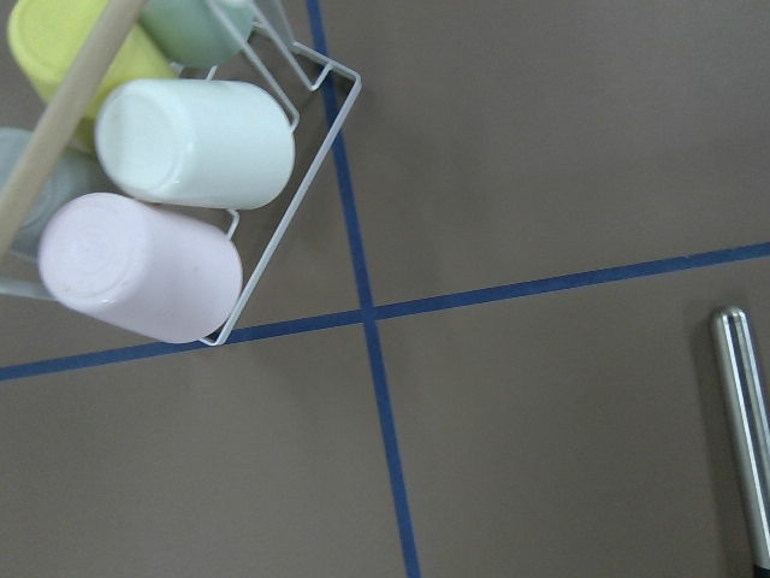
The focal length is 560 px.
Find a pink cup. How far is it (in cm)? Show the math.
Position in the image: (153, 271)
Endpoints: (44, 235), (236, 299)
Size in the image = sqrt((236 - 44)^2 + (299 - 235)^2) = 202 px
Physical size ≈ 10.0 cm
Depth = focal length * physical size / size in the image = 560 * 10.0 / 202 = 27.7 cm
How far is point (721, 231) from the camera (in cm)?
40.2
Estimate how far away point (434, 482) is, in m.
0.40
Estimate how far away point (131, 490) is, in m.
0.41
